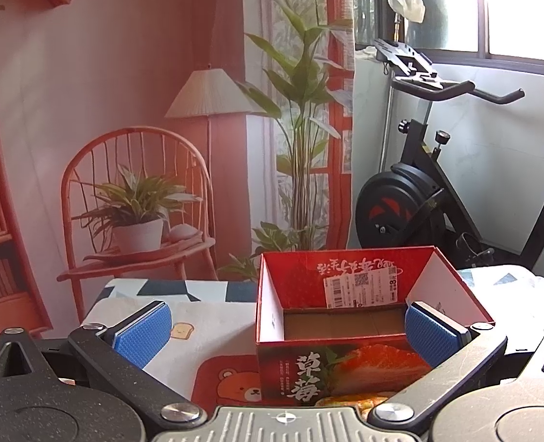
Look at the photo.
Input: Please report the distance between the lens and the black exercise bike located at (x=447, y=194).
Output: 46.0 inches
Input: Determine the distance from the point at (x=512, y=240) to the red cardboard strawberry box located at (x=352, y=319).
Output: 38.6 inches
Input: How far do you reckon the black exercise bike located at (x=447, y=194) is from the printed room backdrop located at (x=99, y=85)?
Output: 44.6 inches
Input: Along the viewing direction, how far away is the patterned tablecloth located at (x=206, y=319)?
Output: 25.3 inches
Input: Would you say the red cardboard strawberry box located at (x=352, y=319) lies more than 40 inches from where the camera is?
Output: no
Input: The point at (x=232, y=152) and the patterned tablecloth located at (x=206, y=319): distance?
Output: 19.9 inches
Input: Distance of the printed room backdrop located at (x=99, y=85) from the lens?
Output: 29.7 inches
